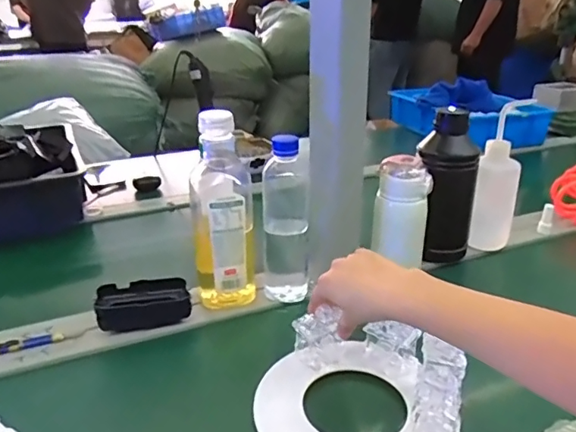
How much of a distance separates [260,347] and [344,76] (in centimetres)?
34.7

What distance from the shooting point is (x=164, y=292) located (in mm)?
641

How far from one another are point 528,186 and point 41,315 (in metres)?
1.264

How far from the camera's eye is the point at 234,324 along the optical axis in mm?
652

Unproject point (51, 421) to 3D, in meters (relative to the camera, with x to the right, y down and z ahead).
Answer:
(-0.243, 0.211, 0.534)

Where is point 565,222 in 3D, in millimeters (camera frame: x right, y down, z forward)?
(469, 11, 882)

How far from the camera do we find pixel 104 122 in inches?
88.95

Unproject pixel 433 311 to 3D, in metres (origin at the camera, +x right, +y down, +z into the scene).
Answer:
(0.116, 0.076, 0.415)

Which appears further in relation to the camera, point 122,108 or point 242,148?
point 122,108

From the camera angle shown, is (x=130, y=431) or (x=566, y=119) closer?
(x=130, y=431)

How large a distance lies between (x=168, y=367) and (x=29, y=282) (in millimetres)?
407

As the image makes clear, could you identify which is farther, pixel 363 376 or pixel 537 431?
pixel 363 376

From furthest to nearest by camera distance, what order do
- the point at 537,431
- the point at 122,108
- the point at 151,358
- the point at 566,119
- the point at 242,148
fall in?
the point at 122,108 > the point at 566,119 > the point at 242,148 > the point at 151,358 > the point at 537,431

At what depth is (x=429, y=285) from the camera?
434 mm

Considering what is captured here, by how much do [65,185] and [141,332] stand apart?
1.270 feet

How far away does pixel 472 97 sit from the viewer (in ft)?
4.551

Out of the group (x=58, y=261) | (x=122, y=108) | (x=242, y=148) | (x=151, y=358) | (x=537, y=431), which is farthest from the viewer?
(x=122, y=108)

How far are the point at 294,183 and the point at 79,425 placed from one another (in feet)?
1.191

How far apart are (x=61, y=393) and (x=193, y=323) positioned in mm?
161

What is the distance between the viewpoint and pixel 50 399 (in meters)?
0.549

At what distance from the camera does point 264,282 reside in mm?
723

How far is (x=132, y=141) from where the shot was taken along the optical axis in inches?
91.97

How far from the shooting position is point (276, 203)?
66.4cm
